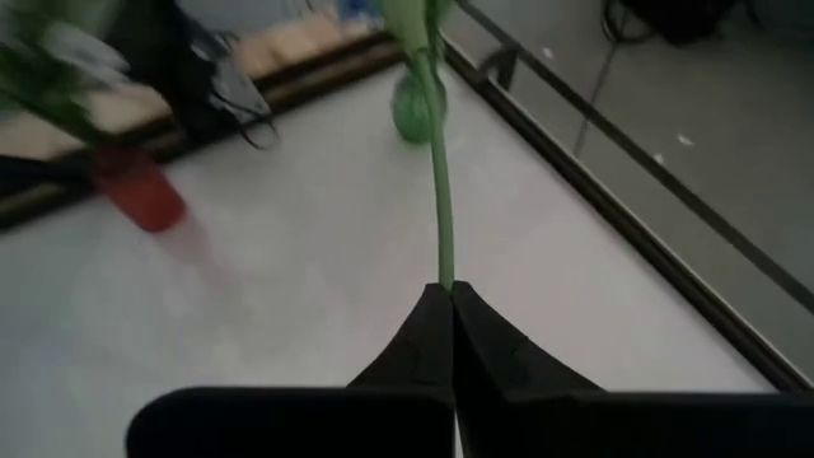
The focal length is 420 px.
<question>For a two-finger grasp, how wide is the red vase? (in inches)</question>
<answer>2.2 inches</answer>
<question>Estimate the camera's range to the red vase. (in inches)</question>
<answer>16.4 inches</answer>
